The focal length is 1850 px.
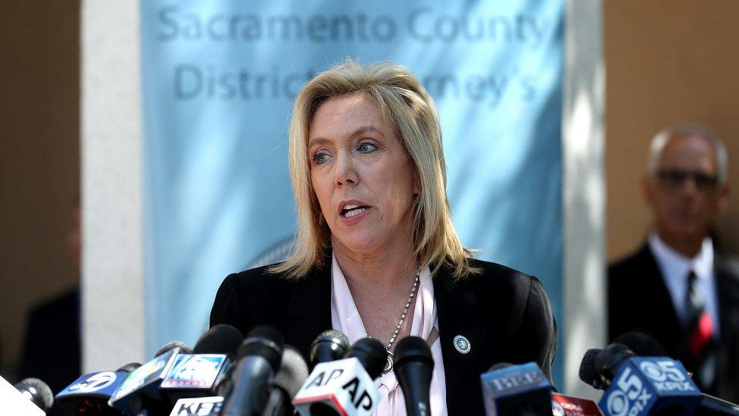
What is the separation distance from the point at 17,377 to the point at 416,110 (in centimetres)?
648

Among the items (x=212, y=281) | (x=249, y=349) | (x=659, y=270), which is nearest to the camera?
(x=249, y=349)

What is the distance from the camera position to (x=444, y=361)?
5.64 meters

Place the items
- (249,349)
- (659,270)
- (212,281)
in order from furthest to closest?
(659,270), (212,281), (249,349)

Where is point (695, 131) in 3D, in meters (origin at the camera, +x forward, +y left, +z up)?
(12.30, -2.17, 0.51)

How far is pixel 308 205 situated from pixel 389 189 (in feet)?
1.38

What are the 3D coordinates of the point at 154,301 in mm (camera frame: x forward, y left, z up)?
(7743, 898, -393)

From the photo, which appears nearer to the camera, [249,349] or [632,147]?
[249,349]

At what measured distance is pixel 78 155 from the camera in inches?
533

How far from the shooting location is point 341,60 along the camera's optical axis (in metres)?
7.81

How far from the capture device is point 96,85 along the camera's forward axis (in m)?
8.73

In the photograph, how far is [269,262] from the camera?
781cm

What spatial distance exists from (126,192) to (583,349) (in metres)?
2.28

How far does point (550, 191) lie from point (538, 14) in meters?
0.77

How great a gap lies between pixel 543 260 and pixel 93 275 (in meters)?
2.14

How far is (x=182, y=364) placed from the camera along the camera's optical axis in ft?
13.3

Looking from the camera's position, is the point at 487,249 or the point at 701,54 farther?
the point at 701,54

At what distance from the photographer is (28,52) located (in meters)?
13.5

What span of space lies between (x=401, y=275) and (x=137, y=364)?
1749 mm

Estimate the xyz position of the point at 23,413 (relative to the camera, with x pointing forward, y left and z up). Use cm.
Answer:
(409, 77, -45)

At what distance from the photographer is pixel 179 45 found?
7673 millimetres

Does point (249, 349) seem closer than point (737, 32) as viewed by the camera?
Yes

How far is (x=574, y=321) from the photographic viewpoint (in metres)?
8.75
